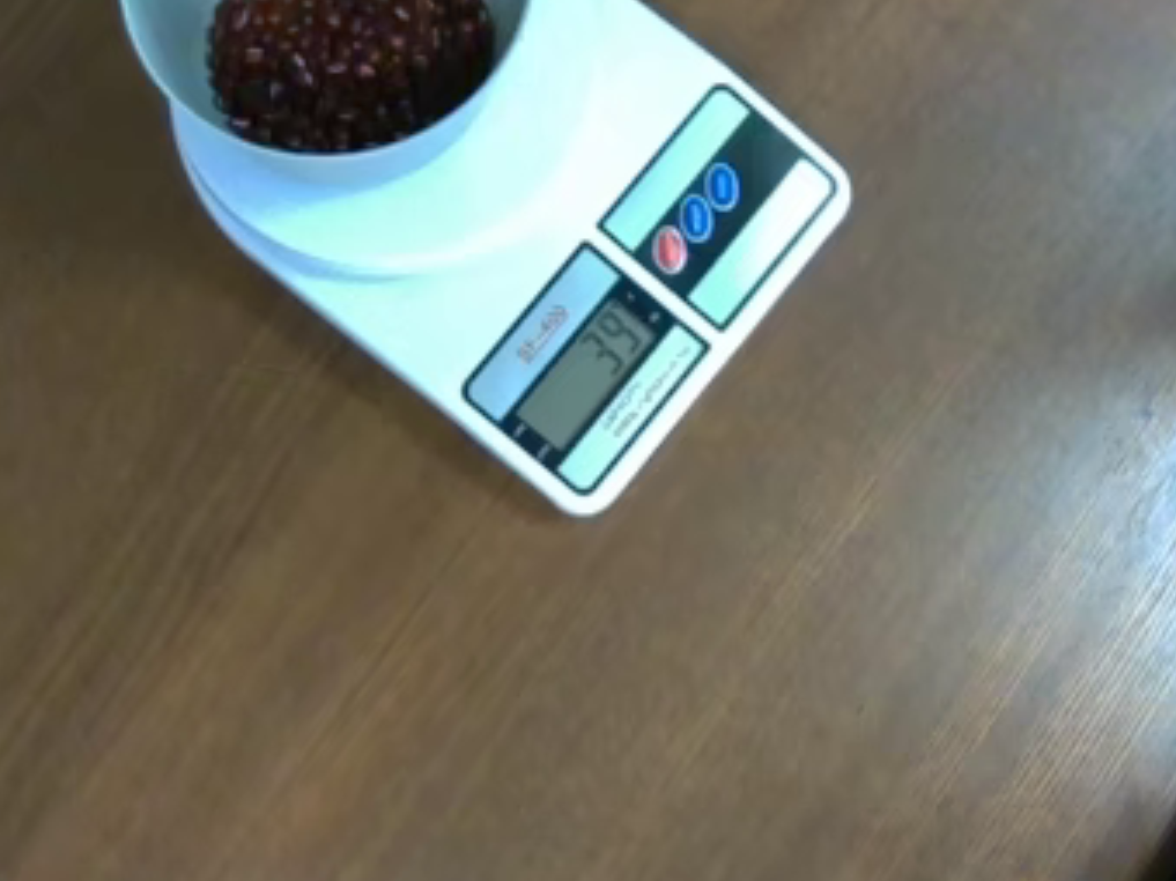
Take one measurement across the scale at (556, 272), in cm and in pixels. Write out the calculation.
Real size ≈ 15.4 cm
Edge pixels: (359, 346), (638, 1)
Size in pixels = sqrt((638 - 359)^2 + (346 - 1)^2) = 444 px
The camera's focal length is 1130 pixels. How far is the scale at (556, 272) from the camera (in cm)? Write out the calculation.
Depth = focal length * real size / size in pixels = 1130 * 15.4 / 444 = 39.2 cm
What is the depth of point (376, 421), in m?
0.39
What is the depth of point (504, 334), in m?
0.38
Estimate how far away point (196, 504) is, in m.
0.39
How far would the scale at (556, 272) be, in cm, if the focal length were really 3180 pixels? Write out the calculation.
Depth = focal length * real size / size in pixels = 3180 * 15.4 / 444 = 110.3 cm
